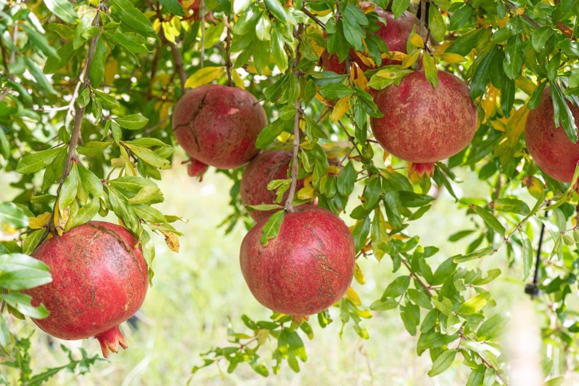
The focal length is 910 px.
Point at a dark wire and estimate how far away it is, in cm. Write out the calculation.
Pixel: (535, 284)
Edges: (531, 298), (546, 210)
Size in the image = sqrt((546 - 531)^2 + (298 - 210)^2) = 89 px
Real size: about 10.2 cm
Distance from the camera = focal length * real size / size in the image = 910 * 10.2 / 89 = 104.3 cm
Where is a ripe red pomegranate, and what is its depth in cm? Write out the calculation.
Pixel: (91, 284)
Edges: (79, 338), (105, 222)
Size in the image = sqrt((105 - 79)^2 + (338 - 222)^2) = 119 px
Real size: about 8.7 cm
Distance from the camera = focal length * real size / size in the image = 910 * 8.7 / 119 = 66.5 cm
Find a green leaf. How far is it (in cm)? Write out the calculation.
Pixel: (97, 63)
Edges: (94, 87), (102, 36)
Size in the image = sqrt((102 - 94)^2 + (87 - 36)^2) = 52 px
Real size: about 3.9 cm
Distance from the camera = focal length * real size / size in the image = 910 * 3.9 / 52 = 68.2 cm
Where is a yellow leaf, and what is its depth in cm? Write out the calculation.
Pixel: (204, 76)
Edges: (184, 84), (224, 69)
Size in the image = sqrt((224 - 184)^2 + (84 - 69)^2) = 43 px
Real size: about 4.3 cm
Distance from the camera = focal length * real size / size in the image = 910 * 4.3 / 43 = 91.0 cm
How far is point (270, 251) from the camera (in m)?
0.72
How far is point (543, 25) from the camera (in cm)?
70.8
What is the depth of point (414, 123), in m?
0.74
